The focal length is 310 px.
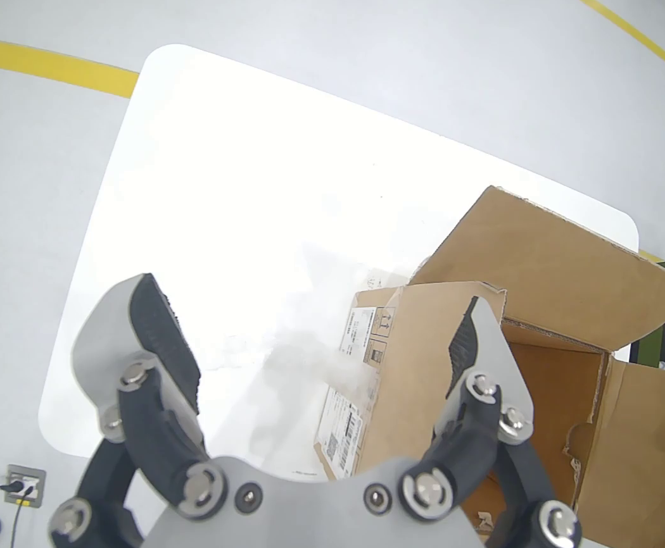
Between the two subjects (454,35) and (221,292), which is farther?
(454,35)

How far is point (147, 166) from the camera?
1.327 ft

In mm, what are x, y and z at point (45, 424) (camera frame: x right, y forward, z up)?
(-368, 340, -193)

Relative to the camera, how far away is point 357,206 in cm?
48.4

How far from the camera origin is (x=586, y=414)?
0.378 meters

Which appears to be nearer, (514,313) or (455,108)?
(514,313)

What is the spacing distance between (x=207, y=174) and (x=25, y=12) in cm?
42.3

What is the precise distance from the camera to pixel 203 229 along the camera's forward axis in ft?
1.370

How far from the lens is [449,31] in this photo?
2.185ft

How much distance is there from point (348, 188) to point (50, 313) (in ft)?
1.503

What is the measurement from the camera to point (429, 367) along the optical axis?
237 millimetres

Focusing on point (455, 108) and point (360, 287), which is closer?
point (360, 287)

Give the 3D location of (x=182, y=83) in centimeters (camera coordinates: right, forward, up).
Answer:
(-21.9, 42.7, 27.9)

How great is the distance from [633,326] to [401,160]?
382 mm

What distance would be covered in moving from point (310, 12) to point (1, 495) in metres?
0.920

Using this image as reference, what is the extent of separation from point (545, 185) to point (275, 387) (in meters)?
0.614

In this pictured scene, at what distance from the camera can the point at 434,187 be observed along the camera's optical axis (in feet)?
1.719

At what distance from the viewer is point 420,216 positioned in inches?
20.17

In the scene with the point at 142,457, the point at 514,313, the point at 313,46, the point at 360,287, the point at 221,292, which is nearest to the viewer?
the point at 142,457

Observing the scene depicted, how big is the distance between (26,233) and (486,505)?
27.41 inches

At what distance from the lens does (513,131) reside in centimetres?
68.6

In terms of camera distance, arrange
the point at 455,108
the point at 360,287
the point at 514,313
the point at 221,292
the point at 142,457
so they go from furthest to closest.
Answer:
the point at 455,108, the point at 360,287, the point at 221,292, the point at 514,313, the point at 142,457

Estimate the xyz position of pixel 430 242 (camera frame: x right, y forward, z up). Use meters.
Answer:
(0.162, 0.513, 0.052)
